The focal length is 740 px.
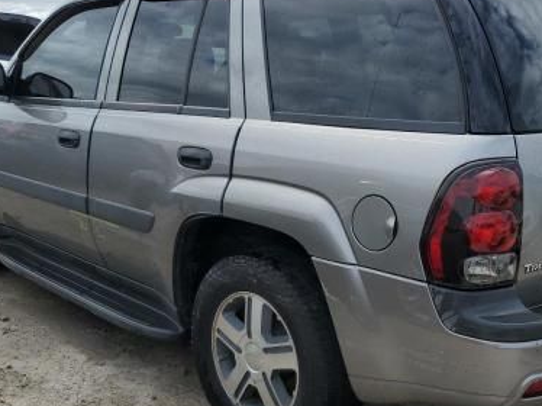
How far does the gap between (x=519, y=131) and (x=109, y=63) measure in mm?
2074

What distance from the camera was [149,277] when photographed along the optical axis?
332cm

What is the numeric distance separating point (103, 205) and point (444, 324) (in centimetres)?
183

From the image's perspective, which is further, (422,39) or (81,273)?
(81,273)

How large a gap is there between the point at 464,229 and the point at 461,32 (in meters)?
0.62

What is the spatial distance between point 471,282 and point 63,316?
292 centimetres

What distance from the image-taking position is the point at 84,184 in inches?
141

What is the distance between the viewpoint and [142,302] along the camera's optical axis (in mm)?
3450

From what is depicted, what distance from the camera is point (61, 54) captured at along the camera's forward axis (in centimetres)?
401

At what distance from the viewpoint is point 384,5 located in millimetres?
2509

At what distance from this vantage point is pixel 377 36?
2.49 meters

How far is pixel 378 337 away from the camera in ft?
7.75

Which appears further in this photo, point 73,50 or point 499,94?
point 73,50

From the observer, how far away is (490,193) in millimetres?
2139

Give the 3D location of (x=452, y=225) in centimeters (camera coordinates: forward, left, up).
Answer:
(215, -54, -7)

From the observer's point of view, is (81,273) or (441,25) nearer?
(441,25)

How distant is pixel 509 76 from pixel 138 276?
191 centimetres

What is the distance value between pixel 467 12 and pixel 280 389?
1.51m

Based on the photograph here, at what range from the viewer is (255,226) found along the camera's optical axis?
9.18ft

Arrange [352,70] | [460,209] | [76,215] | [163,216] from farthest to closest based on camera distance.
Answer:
1. [76,215]
2. [163,216]
3. [352,70]
4. [460,209]

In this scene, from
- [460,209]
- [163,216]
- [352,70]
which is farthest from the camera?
[163,216]

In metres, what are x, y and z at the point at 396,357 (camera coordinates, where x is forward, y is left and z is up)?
(2.34, -0.40, -0.50)

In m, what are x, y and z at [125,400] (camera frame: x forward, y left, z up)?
(3.40, 0.67, -0.91)
